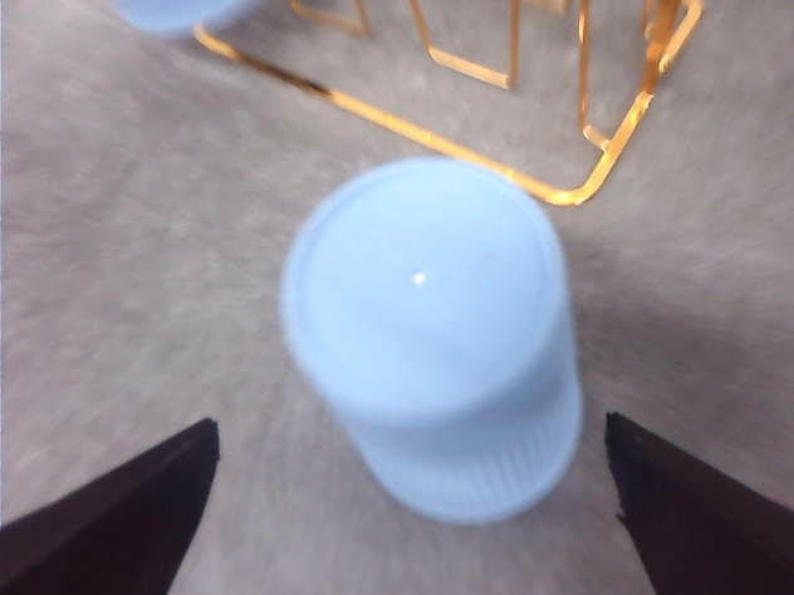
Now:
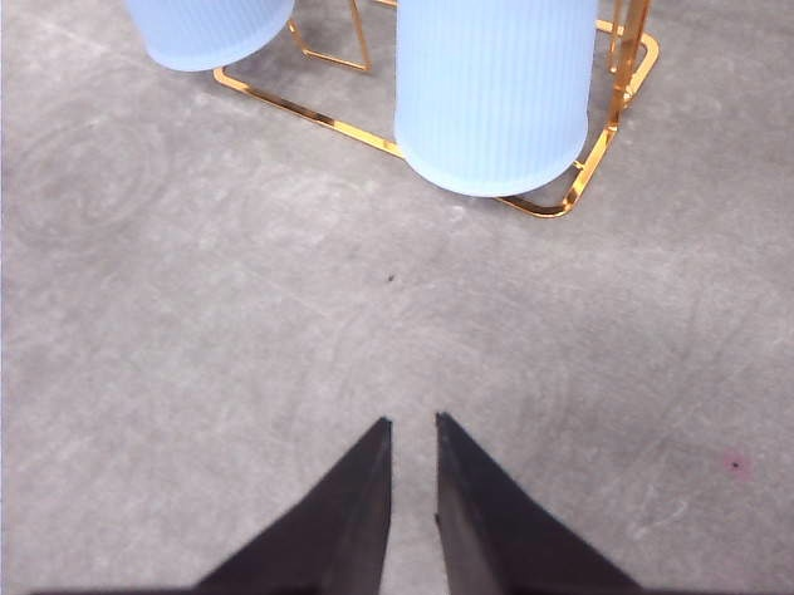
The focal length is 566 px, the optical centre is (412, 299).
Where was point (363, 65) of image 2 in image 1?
[359, 23]
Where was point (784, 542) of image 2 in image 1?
out of view
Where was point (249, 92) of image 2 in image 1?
[232, 54]
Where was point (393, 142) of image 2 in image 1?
[393, 114]
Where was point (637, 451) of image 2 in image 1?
hidden
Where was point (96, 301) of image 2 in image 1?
[58, 292]
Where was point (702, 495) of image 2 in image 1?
hidden
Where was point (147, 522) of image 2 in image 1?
hidden
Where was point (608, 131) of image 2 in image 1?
[640, 103]
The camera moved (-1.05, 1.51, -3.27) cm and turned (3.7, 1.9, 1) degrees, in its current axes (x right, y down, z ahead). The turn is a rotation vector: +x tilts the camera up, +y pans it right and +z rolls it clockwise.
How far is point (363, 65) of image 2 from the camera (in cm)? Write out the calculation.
Match in image 1: (359, 23)
Lens distortion: small
Without the rotation = (359, 23) rotated by (-3.7, -1.9, -1) degrees = (337, 67)
Disparity in x = 337 - 363 = -26 px
Pixels from centre = 337 - 412 = -75 px
Depth = (focal length * move right - pixels from centre * move ahead) / disparity = (566 * (-1.05) - (-75) * (-3.27)) / (-26) = (-594.3 - 245.25) / (-26) = -839.55 / (-26) = 32.3 cm
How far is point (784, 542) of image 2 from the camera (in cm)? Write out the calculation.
Match in image 1: out of view, so can't triangulate
Estimated depth: about 20.1 cm
